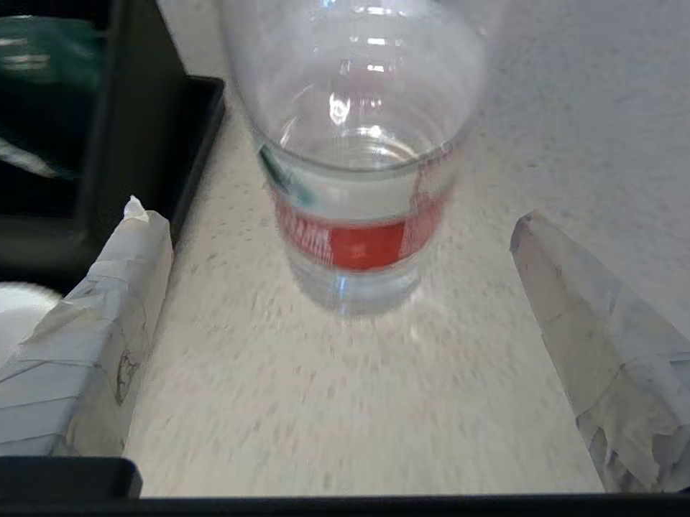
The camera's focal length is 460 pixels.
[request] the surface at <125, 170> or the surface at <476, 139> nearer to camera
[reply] the surface at <125, 170>
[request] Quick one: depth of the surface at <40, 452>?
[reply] 5.9 cm
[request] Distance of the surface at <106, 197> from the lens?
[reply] 17.3 cm
